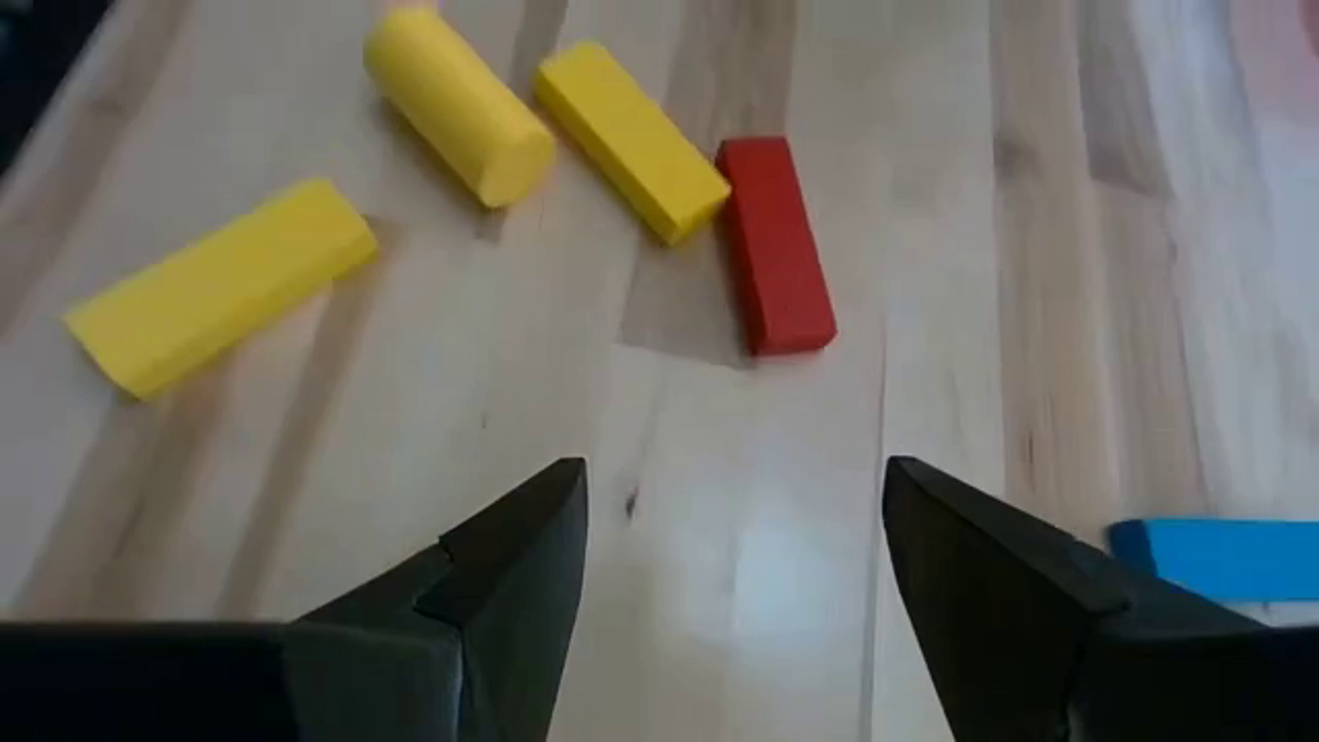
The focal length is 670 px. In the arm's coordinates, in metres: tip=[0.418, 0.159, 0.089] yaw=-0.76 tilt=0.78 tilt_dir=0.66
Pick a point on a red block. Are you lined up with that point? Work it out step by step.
Red block: at (790, 326)
Spot straight below the gripper: (660, 564)
Offset right in the picture ~ 0.038 m
Offset up in the picture ~ 0.070 m
Picture right, in the arm's axes = (cos(yaw), sin(yaw)) = (cos(-0.76), sin(-0.76)) = (0.725, -0.689)
Picture up, in the arm's axes = (-sin(yaw), cos(yaw)) = (0.689, 0.725)
Move = offset right * picture right + offset up * picture up = 0.038 * (0.725, -0.689) + 0.070 * (0.689, 0.725) = (0.076, 0.025) m
New position = tip + move = (0.418, 0.159) + (0.076, 0.025) = (0.494, 0.184) m
Distance to move = sqrt(0.076**2 + 0.025**2) = 0.080 m
Lined up (within 0.02 m)? 0.080 >= 0.02, so no
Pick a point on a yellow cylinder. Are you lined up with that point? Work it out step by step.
Yellow cylinder: at (479, 124)
Spot straight below the gripper: (660, 564)
Offset right in the picture ~ -0.060 m
Offset up in the picture ~ 0.120 m
Picture right, in the arm's axes = (cos(yaw), sin(yaw)) = (cos(-0.76), sin(-0.76)) = (0.725, -0.689)
Picture up, in the arm's axes = (-sin(yaw), cos(yaw)) = (0.689, 0.725)
Move = offset right * picture right + offset up * picture up = -0.060 * (0.725, -0.689) + 0.120 * (0.689, 0.725) = (0.039, 0.128) m
New position = tip + move = (0.418, 0.159) + (0.039, 0.128) = (0.457, 0.287) m
Distance to move = sqrt(0.039**2 + 0.128**2) = 0.134 m
Lined up (within 0.02 m)? 0.134 >= 0.02, so no
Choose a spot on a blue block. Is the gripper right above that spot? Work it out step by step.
Blue block: at (1239, 559)
Spot straight below the gripper: (660, 564)
Offset right in the picture ~ 0.180 m
Offset up in the picture ~ 0.005 m
Picture right, in the arm's axes = (cos(yaw), sin(yaw)) = (cos(-0.76), sin(-0.76)) = (0.725, -0.689)
Picture up, in the arm's axes = (-sin(yaw), cos(yaw)) = (0.689, 0.725)
Move = offset right * picture right + offset up * picture up = 0.180 * (0.725, -0.689) + 0.005 * (0.689, 0.725) = (0.134, -0.120) m
New position = tip + move = (0.418, 0.159) + (0.134, -0.120) = (0.552, 0.039) m
Distance to move = sqrt(0.134**2 + (-0.120)**2) = 0.180 m
Lined up (within 0.02 m)? 0.180 >= 0.02, so no
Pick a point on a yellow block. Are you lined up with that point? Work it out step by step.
Yellow block: at (180, 310)
Spot straight below the gripper: (660, 564)
Offset right in the picture ~ -0.131 m
Offset up in the picture ~ 0.059 m
Picture right, in the arm's axes = (cos(yaw), sin(yaw)) = (cos(-0.76), sin(-0.76)) = (0.725, -0.689)
Picture up, in the arm's axes = (-sin(yaw), cos(yaw)) = (0.689, 0.725)
Move = offset right * picture right + offset up * picture up = -0.131 * (0.725, -0.689) + 0.059 * (0.689, 0.725) = (-0.054, 0.133) m
New position = tip + move = (0.418, 0.159) + (-0.054, 0.133) = (0.364, 0.292) m
Distance to move = sqrt((-0.054)**2 + 0.133**2) = 0.144 m
Lined up (within 0.02 m)? 0.144 >= 0.02, so no
